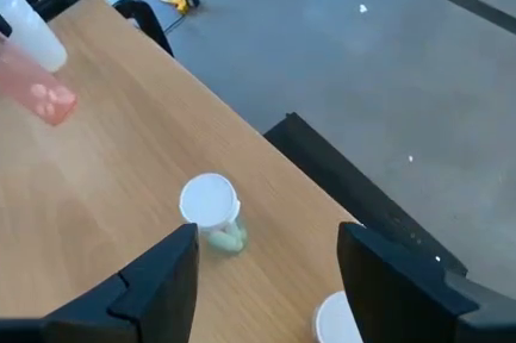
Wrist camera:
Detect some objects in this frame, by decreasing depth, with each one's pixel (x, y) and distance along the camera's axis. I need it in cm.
1. white round lid: [207, 200], 17.7 cm
2. translucent bottle with white lid: [209, 200], 17.7 cm

